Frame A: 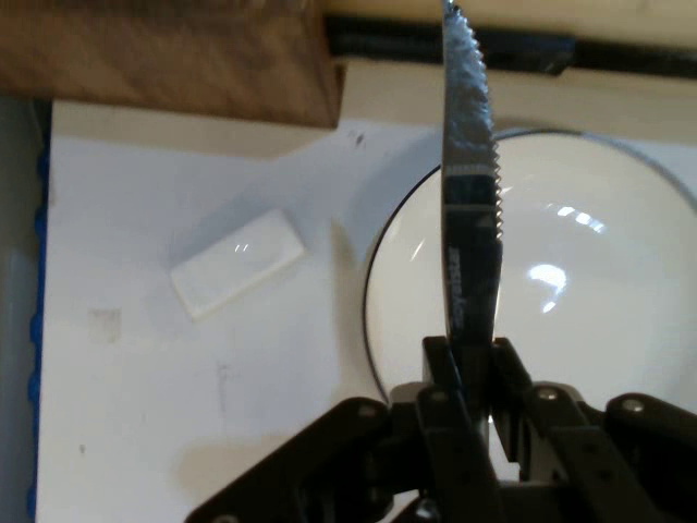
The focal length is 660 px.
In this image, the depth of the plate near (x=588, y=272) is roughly 14.2 inches.
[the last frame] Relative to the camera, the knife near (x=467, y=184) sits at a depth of 6.3 inches.
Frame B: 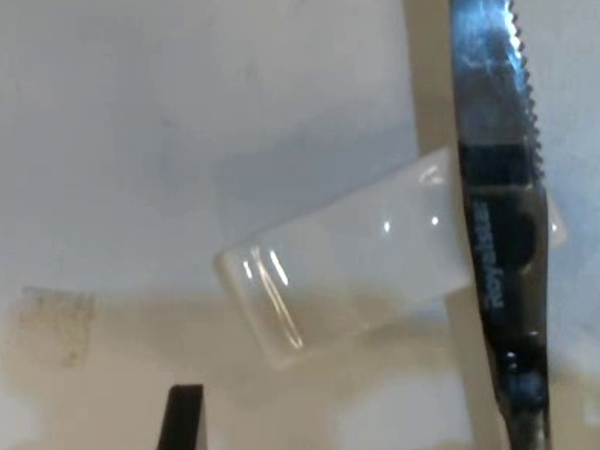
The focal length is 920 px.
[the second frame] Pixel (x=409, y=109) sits 9.0 inches from the camera.
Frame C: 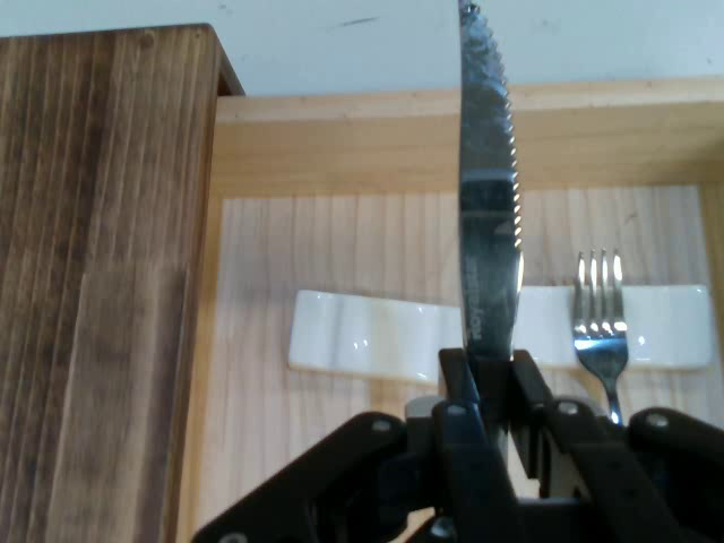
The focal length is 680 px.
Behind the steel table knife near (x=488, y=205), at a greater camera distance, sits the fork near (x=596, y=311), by 7.9 inches.
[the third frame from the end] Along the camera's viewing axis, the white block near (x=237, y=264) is 14.6 inches out.
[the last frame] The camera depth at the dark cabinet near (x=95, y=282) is 12.3 inches.
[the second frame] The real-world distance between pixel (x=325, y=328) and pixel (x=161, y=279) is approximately 1.7 inches.
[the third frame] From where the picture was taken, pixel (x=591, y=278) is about 14.7 inches away.
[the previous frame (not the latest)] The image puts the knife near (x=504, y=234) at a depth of 8.3 inches.
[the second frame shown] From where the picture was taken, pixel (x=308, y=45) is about 9.1 inches away.
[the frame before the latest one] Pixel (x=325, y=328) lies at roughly 8.8 inches from the camera.
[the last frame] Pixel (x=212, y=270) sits 16.7 inches from the camera.
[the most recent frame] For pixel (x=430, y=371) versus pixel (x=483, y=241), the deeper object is pixel (x=430, y=371).
